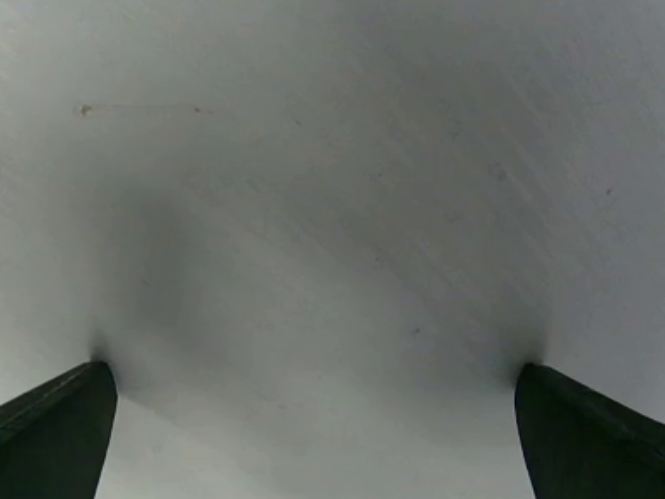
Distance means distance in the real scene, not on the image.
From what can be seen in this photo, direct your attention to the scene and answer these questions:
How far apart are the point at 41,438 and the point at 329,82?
7.4 centimetres

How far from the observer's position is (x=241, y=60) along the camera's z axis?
101mm

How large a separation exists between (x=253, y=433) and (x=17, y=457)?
0.07m

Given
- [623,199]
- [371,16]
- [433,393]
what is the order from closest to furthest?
[371,16] < [623,199] < [433,393]

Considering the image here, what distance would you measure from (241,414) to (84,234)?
5.9 centimetres

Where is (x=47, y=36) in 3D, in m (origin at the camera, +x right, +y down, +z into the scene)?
(-0.042, -0.031, 0.098)

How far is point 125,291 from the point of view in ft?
0.43

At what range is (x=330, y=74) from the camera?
103mm

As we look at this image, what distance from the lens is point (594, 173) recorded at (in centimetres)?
11.5

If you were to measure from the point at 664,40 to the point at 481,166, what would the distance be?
0.03 m

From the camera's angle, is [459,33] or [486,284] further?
[486,284]

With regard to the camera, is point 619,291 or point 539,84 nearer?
point 539,84

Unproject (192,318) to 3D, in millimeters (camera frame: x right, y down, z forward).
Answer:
(-29, 14, 137)

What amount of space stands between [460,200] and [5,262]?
0.09 meters

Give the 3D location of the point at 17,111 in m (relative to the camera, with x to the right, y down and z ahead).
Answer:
(-0.050, -0.022, 0.106)

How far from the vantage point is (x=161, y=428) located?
161mm

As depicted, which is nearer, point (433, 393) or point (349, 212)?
point (349, 212)

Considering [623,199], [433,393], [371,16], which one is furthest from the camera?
[433,393]

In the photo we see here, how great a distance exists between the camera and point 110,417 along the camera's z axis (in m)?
0.14

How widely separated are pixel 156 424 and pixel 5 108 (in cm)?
8.5

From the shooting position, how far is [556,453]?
0.12 metres

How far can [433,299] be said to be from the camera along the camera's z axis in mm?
134

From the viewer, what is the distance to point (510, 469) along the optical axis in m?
0.17
